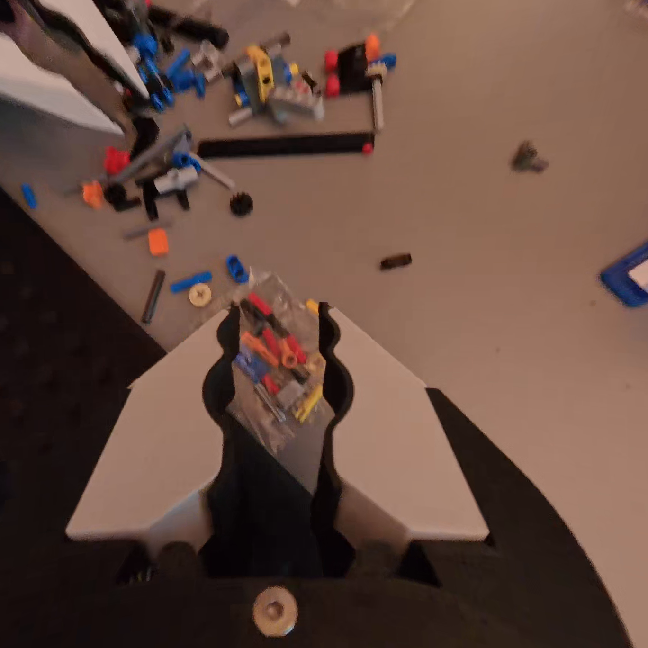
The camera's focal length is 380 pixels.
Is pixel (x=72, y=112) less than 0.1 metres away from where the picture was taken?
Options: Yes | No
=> No
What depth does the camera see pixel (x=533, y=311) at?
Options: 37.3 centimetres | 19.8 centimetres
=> 19.8 centimetres
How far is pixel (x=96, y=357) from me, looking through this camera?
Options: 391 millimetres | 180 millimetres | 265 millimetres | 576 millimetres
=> 180 millimetres
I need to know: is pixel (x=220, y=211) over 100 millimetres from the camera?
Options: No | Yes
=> Yes
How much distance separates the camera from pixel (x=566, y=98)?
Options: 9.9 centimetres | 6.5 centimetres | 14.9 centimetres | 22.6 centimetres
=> 22.6 centimetres
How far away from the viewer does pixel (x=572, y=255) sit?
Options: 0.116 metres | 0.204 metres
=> 0.204 metres
